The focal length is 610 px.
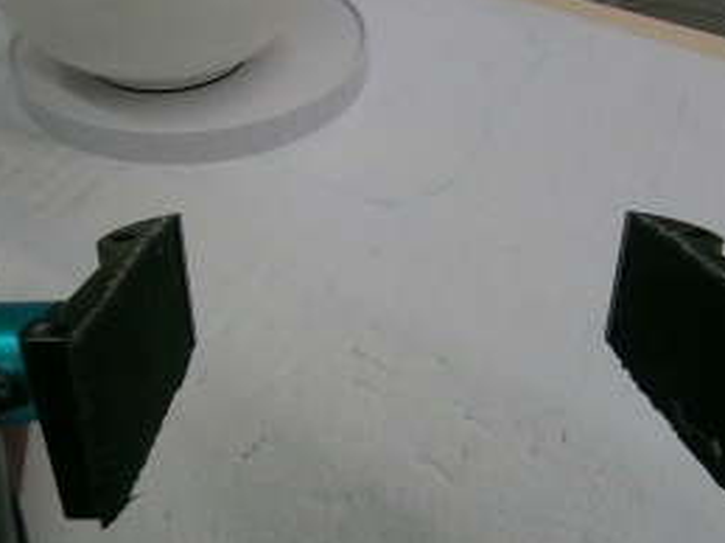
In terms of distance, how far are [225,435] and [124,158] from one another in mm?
133

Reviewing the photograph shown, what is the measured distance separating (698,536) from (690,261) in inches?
3.97

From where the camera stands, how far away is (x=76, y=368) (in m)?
0.071

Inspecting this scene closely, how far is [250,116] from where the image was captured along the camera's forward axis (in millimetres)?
248

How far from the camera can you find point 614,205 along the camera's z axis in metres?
0.239

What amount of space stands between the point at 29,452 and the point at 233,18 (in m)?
0.160

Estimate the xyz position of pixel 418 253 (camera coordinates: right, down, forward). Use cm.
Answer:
(2.0, -0.6, 21.6)

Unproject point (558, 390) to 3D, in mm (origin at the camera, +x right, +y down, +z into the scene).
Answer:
(58, 35, 180)

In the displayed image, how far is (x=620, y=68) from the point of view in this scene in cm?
31.1

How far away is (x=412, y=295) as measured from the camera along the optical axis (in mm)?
203

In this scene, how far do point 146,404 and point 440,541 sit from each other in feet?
0.299

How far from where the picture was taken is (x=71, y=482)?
7.5 cm

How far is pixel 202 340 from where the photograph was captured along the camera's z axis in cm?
18.7

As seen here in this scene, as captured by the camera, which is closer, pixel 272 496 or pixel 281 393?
pixel 272 496

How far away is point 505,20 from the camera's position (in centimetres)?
34.1

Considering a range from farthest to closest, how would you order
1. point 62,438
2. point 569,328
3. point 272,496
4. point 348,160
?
point 348,160 → point 569,328 → point 272,496 → point 62,438

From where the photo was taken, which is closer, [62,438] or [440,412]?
[62,438]

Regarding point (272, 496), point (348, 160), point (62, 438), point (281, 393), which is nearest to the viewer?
point (62, 438)

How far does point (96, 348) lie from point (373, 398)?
0.110 m

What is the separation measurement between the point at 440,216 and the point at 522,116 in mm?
82

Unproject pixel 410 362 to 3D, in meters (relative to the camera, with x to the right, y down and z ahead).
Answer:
(0.014, 0.028, 0.185)

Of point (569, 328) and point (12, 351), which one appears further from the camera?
point (569, 328)

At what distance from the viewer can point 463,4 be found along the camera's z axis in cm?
35.3
